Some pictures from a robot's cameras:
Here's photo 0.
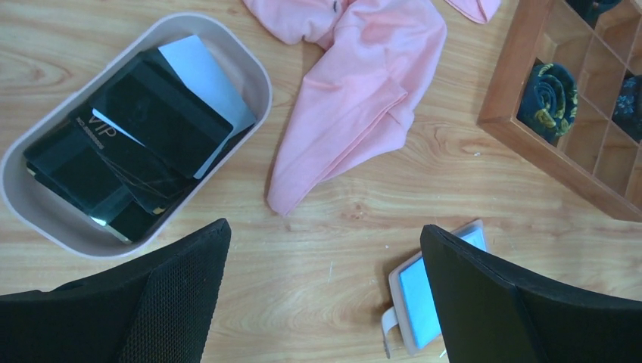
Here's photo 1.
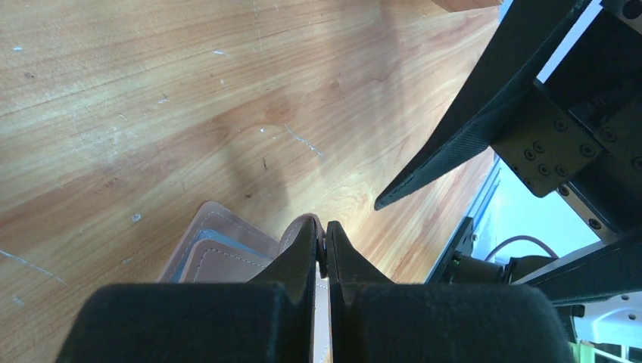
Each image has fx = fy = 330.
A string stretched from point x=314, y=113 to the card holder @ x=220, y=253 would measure 9.3 cm.
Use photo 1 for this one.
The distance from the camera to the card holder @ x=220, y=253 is 15.2 cm.
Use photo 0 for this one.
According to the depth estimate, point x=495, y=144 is 42.0 cm from the camera.
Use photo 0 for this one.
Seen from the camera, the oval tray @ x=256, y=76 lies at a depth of 27.2 cm.
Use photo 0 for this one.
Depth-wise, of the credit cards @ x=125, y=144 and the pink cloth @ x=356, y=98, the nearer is the credit cards.
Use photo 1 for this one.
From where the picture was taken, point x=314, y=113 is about 19.0 cm away.
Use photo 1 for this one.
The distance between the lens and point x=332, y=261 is 9.5 cm.
